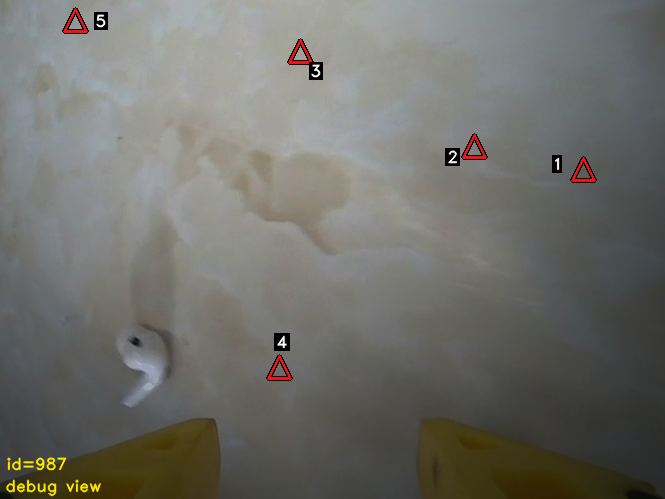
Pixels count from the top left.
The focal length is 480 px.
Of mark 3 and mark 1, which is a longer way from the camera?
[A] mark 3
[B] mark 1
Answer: A
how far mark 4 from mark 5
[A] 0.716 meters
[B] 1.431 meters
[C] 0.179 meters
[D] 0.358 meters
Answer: C
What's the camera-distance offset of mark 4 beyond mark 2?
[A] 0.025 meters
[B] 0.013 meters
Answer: A
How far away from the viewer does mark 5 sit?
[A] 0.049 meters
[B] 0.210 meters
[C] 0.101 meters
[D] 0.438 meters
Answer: B
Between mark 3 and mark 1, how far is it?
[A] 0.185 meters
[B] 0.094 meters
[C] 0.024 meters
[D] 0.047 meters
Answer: B
